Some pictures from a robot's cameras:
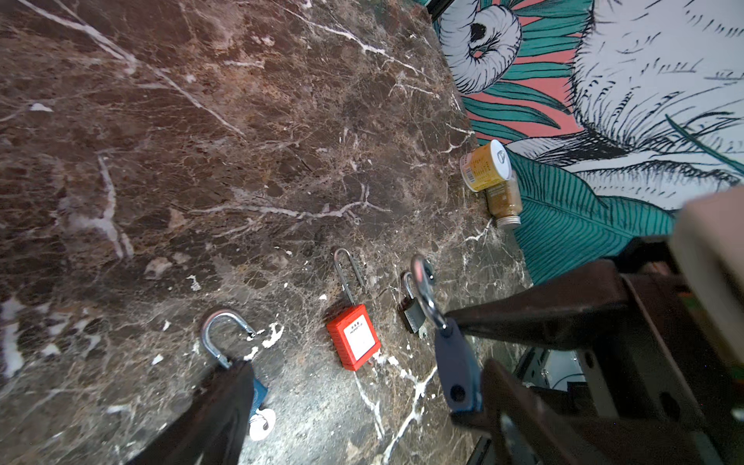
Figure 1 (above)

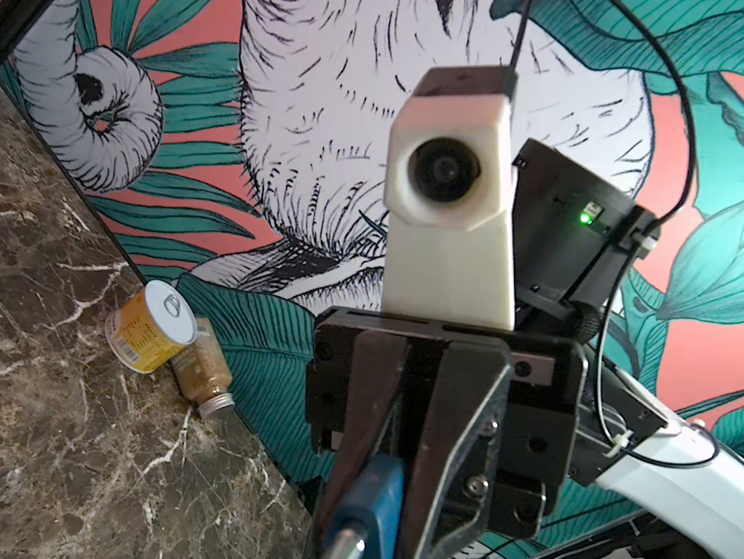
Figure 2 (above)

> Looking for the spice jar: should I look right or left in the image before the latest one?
right
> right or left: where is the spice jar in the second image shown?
left
